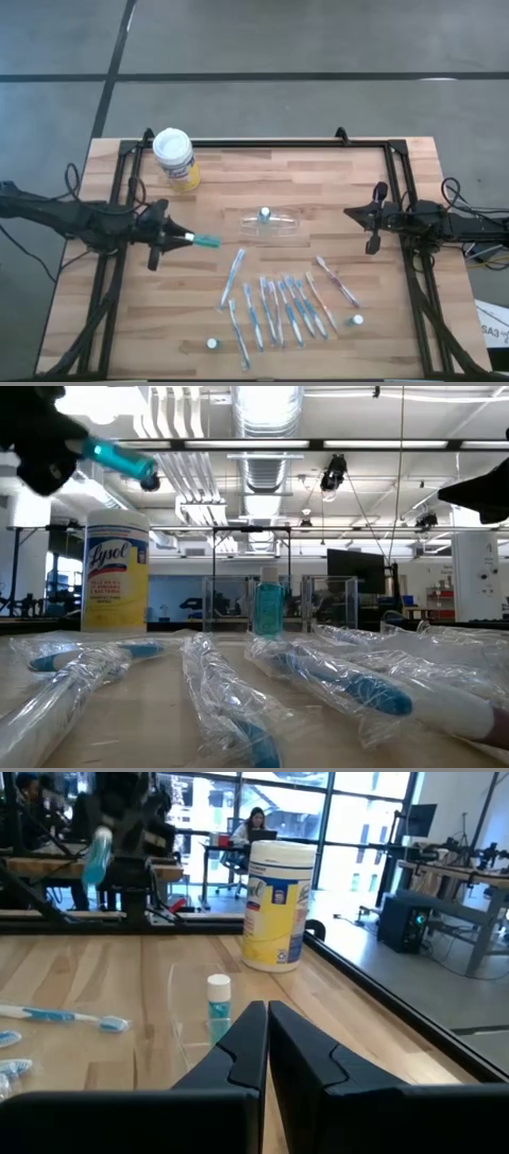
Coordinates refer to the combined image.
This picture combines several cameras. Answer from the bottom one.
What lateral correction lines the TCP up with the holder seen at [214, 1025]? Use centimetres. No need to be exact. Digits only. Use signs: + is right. -4
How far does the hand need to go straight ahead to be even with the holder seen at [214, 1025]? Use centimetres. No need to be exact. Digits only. 21
